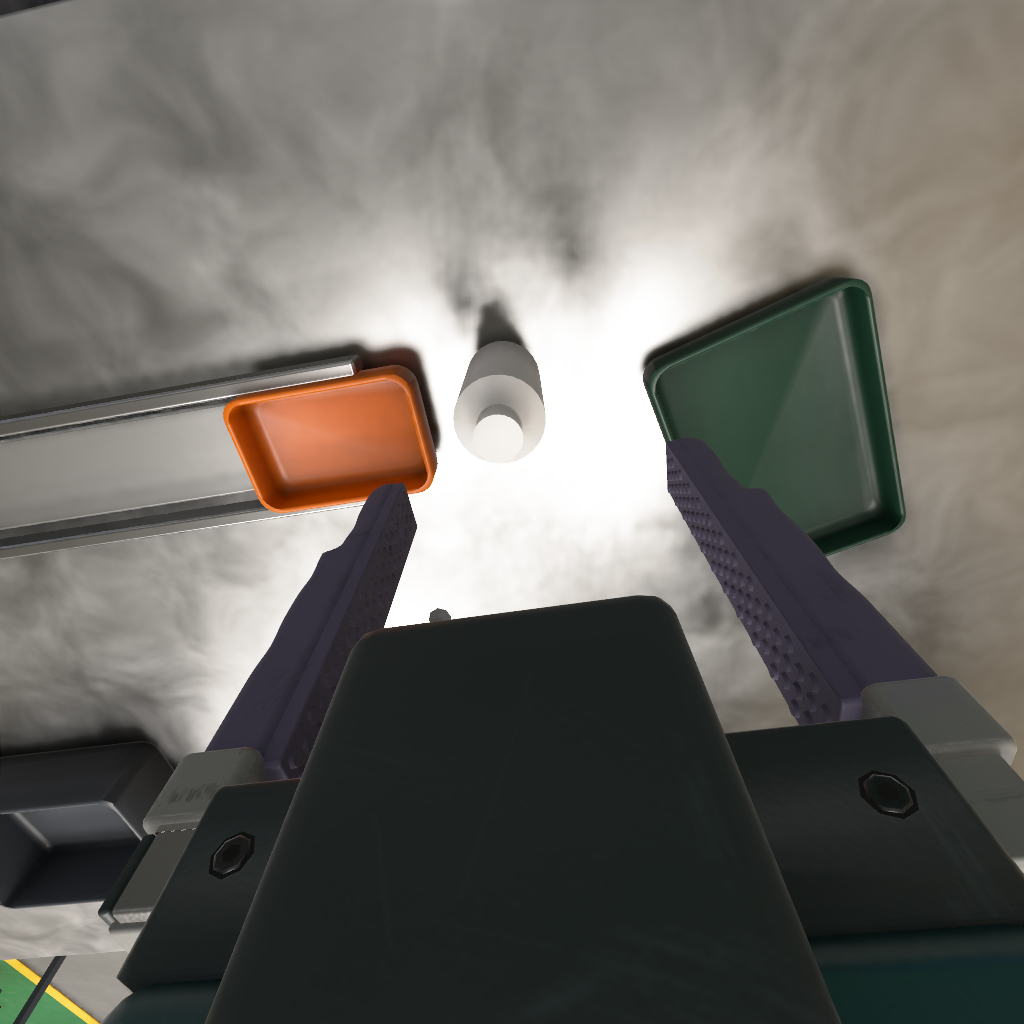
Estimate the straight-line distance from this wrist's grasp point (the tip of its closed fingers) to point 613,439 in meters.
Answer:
0.13

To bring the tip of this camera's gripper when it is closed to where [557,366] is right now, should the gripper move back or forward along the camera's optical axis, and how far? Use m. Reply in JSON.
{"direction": "forward", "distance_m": 0.096}

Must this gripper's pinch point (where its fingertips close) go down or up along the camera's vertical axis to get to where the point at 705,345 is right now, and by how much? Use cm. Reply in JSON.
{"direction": "up", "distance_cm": 6.7}

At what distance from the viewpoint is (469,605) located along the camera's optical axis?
1.104 ft

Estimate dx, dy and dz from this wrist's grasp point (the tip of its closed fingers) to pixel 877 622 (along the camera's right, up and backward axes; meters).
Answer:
(0.050, -0.026, 0.085)

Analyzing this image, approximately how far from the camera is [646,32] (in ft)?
0.67

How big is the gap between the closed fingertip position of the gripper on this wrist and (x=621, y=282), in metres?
0.13

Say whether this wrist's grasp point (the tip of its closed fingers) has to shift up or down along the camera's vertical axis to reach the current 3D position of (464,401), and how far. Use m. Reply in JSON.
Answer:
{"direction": "up", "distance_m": 0.033}

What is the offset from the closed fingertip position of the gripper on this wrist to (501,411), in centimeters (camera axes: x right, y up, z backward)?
(-1.1, 2.8, -2.2)

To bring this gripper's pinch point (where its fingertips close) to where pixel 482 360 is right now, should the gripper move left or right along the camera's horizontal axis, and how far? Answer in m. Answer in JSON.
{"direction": "left", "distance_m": 0.020}

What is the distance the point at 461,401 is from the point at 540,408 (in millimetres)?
30

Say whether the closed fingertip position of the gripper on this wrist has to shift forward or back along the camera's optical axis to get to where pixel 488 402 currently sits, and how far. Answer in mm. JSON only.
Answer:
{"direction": "forward", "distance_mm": 28}

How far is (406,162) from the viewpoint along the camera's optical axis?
224 millimetres

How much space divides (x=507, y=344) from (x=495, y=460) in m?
0.08

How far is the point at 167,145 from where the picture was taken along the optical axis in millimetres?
222

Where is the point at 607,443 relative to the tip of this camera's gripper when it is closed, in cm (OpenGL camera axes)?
(4.3, 2.8, -11.5)

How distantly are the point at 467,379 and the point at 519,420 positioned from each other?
32 mm

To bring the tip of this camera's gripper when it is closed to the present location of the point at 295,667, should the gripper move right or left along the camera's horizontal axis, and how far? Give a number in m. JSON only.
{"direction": "left", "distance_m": 0.047}

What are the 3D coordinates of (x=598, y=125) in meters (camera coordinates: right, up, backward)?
(0.035, 0.158, -0.217)

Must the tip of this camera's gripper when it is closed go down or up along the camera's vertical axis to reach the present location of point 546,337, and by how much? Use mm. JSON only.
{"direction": "up", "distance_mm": 76}
